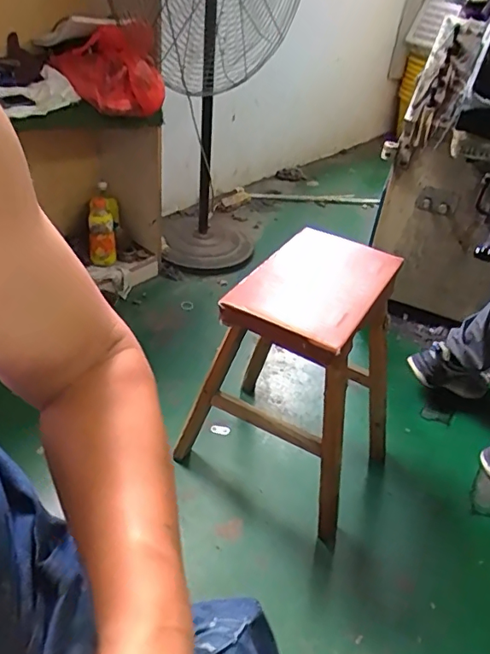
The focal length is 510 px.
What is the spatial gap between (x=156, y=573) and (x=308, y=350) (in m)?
0.599

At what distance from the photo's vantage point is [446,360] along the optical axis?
54.36 inches

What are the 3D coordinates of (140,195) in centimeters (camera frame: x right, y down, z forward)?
(-36.2, -45.4, 176.8)

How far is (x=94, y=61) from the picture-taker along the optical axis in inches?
54.95

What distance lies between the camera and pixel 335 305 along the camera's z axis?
922 mm

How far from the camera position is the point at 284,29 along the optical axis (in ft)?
5.741

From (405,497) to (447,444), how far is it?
0.243 meters

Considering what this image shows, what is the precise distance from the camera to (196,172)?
6.643 feet

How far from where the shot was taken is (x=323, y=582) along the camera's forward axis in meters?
1.016

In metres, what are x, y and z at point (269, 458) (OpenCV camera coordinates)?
(0.061, 0.328, 1.279)

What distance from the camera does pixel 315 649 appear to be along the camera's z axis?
900 mm

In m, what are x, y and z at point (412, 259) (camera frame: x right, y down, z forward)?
(0.579, -0.231, 1.763)

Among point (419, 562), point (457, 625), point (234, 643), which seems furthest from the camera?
point (419, 562)

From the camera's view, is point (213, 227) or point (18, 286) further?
point (213, 227)

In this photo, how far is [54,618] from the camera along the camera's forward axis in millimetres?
375

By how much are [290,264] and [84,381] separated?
2.476 feet

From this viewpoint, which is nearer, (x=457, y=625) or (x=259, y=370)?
(x=457, y=625)

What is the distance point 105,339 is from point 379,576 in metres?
0.942

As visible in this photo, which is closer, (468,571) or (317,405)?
(468,571)

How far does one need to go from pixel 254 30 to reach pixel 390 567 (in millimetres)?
1731

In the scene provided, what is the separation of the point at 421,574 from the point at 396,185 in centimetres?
111.0

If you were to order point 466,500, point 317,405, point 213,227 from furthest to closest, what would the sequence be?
point 213,227
point 317,405
point 466,500

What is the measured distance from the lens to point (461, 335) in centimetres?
136.4
